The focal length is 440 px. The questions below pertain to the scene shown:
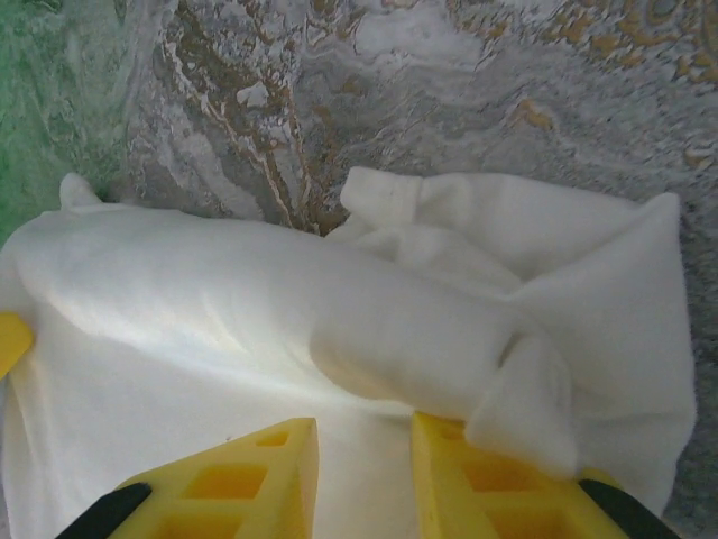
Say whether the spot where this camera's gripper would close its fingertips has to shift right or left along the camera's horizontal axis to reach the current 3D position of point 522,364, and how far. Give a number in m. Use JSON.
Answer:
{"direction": "right", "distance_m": 0.029}

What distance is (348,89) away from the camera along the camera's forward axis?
0.125m

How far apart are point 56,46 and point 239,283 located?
23.8 cm

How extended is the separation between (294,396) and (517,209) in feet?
0.249

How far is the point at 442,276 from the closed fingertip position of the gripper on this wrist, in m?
0.039

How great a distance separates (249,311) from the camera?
0.365 feet

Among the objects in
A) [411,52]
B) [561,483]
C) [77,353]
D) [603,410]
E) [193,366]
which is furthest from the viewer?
[77,353]

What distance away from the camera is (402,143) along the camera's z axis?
11.5cm

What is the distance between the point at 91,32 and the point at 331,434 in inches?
9.26

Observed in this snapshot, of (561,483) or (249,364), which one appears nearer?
(561,483)

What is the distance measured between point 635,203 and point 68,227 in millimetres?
192

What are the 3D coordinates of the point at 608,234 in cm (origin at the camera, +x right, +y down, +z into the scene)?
(4.8, -0.7, 8.5)

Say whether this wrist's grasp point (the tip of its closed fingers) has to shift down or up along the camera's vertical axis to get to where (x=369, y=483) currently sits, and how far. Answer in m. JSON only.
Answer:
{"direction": "down", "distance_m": 0.019}

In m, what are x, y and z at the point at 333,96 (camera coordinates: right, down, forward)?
(-0.008, -0.051, 0.128)

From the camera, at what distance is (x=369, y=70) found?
12.0 centimetres

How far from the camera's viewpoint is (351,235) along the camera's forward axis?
0.122 meters

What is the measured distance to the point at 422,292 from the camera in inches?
3.64

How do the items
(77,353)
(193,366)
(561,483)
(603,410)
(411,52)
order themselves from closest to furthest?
(561,483) < (603,410) < (411,52) < (193,366) < (77,353)

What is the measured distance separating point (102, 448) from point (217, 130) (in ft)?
0.413

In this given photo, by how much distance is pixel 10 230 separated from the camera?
32.7 centimetres

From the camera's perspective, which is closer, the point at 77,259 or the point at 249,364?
the point at 249,364

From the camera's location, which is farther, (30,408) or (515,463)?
(30,408)

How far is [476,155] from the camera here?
0.338 ft

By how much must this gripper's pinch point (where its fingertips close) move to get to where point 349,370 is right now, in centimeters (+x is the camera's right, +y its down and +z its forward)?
(-0.4, -1.3, 0.4)

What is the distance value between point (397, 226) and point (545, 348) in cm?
4.6

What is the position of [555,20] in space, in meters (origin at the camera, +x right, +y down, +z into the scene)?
(0.041, -0.052, 0.091)

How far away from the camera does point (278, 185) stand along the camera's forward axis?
0.475ft
